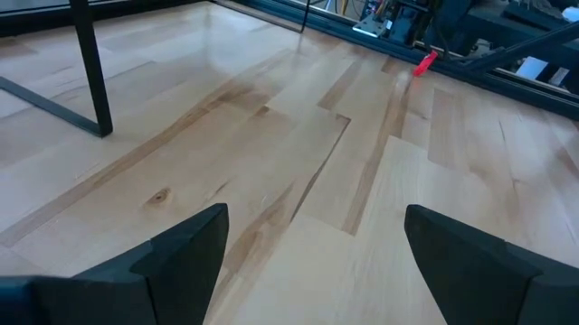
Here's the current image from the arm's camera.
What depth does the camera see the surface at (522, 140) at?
37.5cm
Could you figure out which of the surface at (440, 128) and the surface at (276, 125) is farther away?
the surface at (440, 128)
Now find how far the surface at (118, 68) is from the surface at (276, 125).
18.2cm
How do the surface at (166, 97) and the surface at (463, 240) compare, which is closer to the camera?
the surface at (463, 240)
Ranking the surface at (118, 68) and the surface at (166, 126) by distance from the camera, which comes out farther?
the surface at (118, 68)
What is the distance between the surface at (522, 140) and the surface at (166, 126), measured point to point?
42.4cm
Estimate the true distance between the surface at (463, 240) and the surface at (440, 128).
31.6cm
